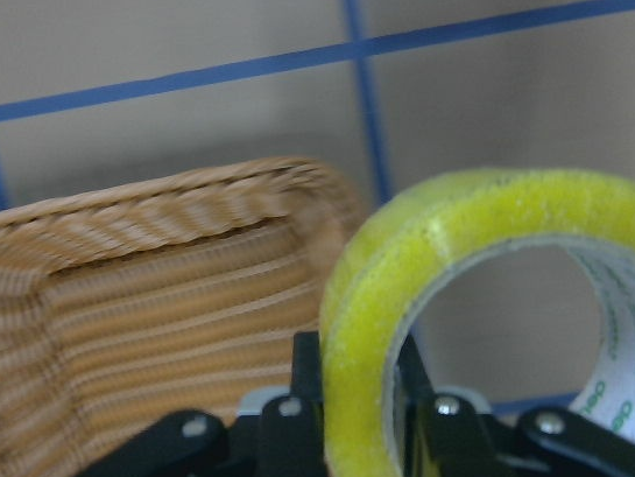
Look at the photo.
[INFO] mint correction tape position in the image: not in view
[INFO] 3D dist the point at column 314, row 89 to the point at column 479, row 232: 20.7cm
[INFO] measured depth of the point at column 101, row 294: 34.3cm
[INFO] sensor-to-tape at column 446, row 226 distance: 13.3cm
